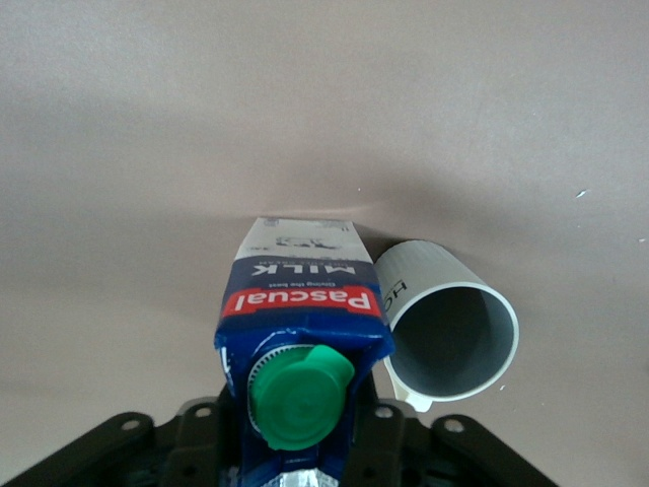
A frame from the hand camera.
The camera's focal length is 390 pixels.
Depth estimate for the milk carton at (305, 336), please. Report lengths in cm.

About 12.2 cm.

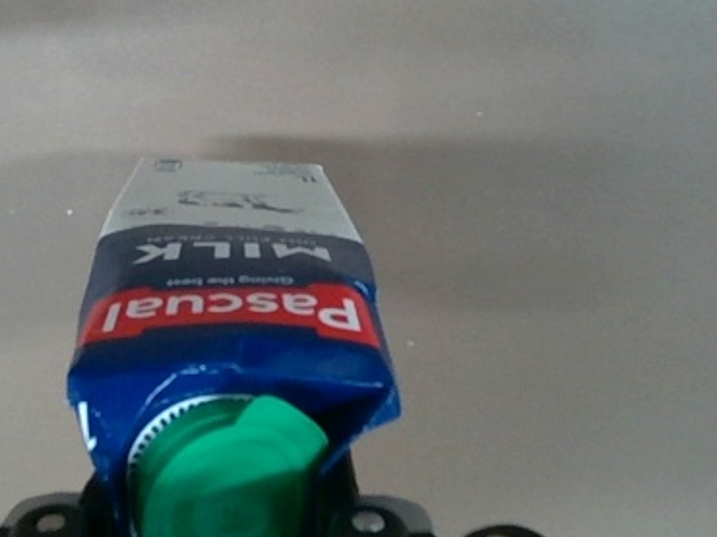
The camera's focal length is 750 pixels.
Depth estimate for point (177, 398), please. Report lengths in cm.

About 12.1 cm.

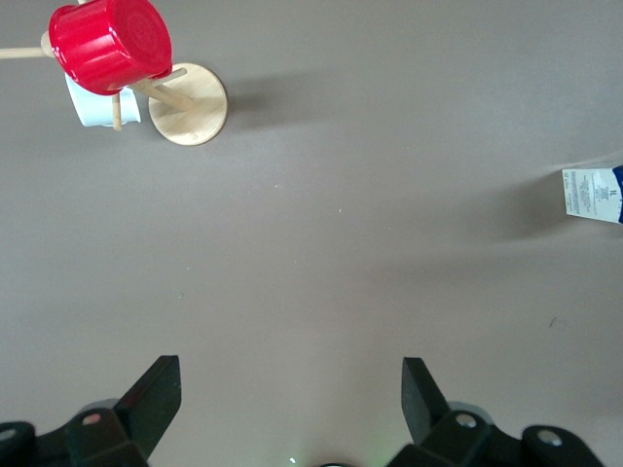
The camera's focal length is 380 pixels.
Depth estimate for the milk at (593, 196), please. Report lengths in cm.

About 51.6 cm.

